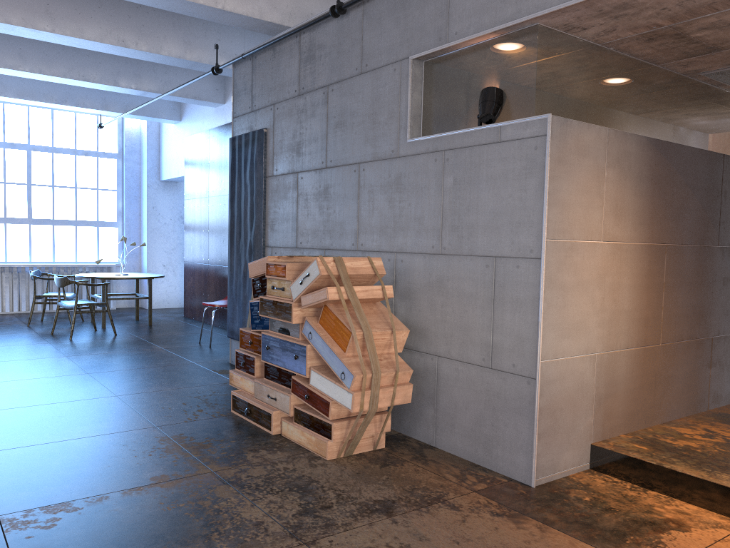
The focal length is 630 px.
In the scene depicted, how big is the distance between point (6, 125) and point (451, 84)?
10.0 metres

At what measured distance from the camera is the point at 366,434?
418cm

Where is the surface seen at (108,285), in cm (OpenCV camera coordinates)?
(-548, -4, 1222)

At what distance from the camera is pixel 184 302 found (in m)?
11.2

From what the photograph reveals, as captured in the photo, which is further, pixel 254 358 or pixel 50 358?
pixel 50 358

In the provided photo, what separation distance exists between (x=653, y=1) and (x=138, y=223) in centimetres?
1115

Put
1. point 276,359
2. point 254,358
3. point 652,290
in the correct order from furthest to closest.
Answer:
1. point 254,358
2. point 276,359
3. point 652,290

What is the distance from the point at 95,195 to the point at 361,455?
10039 mm

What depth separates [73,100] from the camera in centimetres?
1019

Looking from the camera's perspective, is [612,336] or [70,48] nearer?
[612,336]

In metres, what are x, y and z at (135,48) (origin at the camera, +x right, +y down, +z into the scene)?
(-2.85, -2.64, 6.99)

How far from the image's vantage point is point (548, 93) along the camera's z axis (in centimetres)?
382

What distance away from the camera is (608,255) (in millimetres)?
3978

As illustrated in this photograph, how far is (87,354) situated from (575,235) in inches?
237

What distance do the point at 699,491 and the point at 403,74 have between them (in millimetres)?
3288

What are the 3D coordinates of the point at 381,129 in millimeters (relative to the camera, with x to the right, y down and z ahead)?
(-83, -1200, 4789)

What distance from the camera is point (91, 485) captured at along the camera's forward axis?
11.6 feet

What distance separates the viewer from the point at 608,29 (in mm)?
3802

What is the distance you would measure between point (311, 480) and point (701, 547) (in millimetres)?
2068

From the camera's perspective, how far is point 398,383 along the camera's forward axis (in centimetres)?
410

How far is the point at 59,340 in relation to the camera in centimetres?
836

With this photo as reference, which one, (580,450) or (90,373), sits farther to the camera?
(90,373)

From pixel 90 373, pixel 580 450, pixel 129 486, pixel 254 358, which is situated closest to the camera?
pixel 129 486
